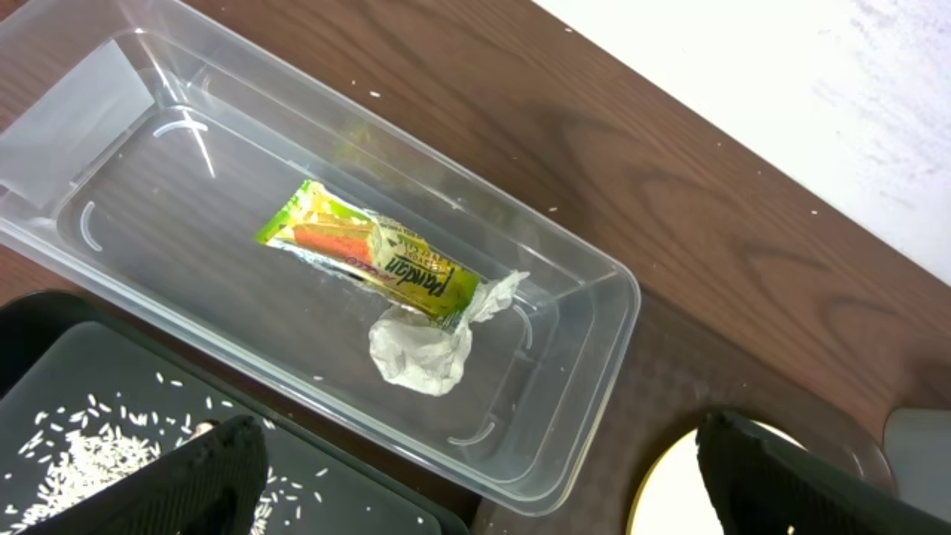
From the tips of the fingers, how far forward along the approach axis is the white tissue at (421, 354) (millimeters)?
163 mm more.

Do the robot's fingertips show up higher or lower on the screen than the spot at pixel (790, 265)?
In the photo, the robot's fingertips appear lower than the spot at pixel (790, 265).

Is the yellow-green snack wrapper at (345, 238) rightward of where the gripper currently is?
No.

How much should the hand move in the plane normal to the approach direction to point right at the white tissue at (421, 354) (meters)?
You'd move 0.033 m left and 0.099 m down.

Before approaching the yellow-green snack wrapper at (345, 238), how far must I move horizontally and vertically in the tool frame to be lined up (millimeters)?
Shift 83 mm left and 43 mm down.

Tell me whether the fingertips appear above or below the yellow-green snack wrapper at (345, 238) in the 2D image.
The fingertips appear below the yellow-green snack wrapper at (345, 238) in the 2D image.

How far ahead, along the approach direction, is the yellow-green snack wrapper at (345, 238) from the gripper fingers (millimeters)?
207 mm or so.

